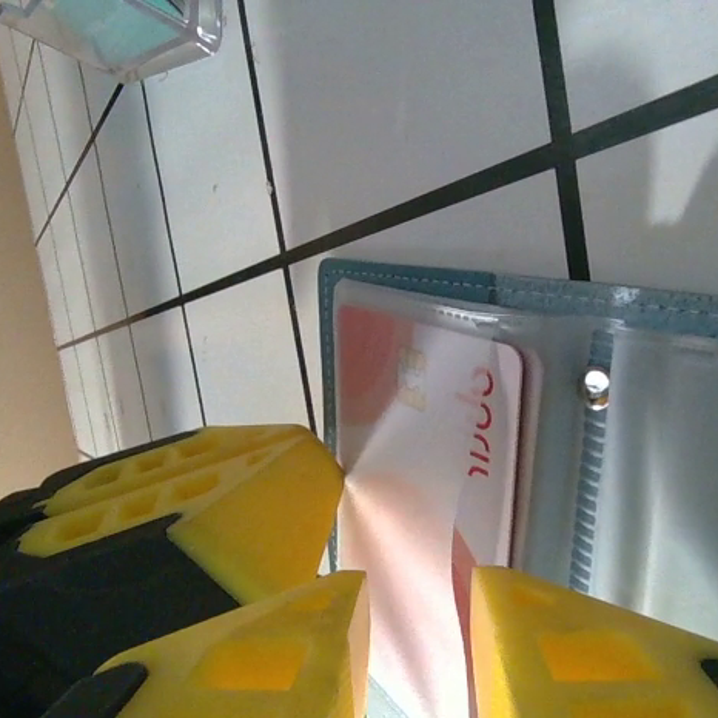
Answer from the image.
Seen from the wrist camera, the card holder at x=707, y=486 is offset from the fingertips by 4 centimeters right.
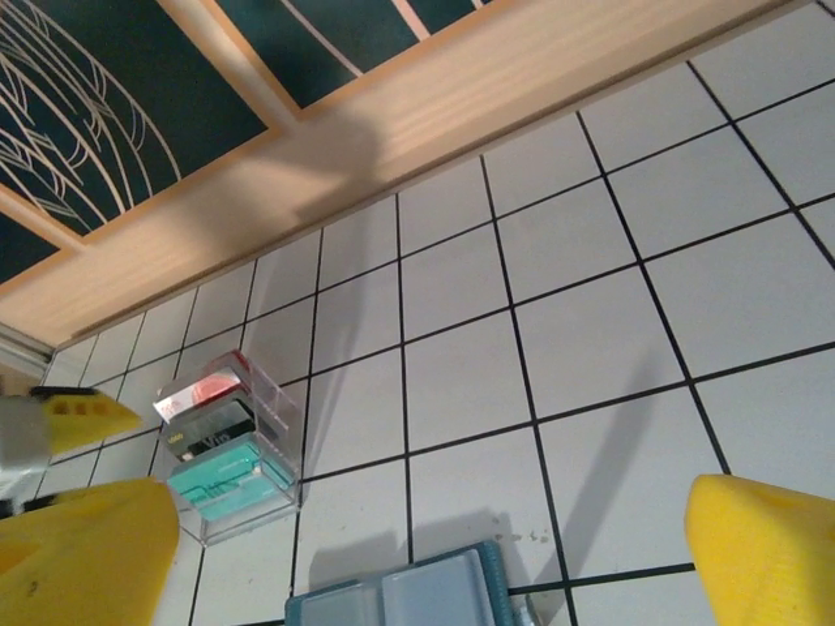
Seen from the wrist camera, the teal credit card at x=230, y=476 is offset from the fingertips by 15 centimeters left.
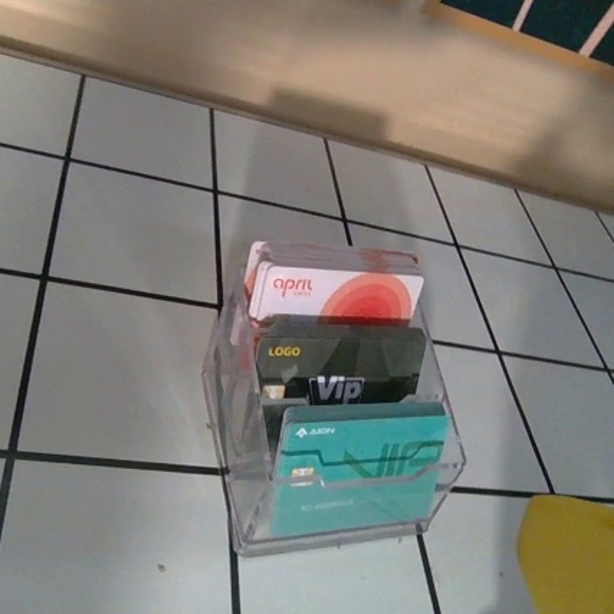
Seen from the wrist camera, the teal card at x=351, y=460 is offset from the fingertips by 5 centimeters right.
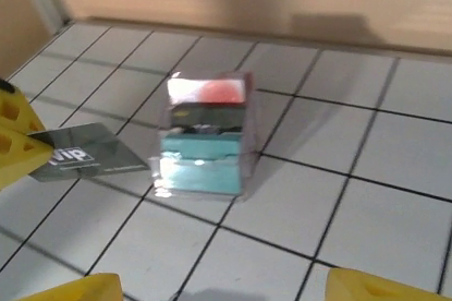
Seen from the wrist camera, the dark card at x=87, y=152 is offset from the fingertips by 7 centimeters left.
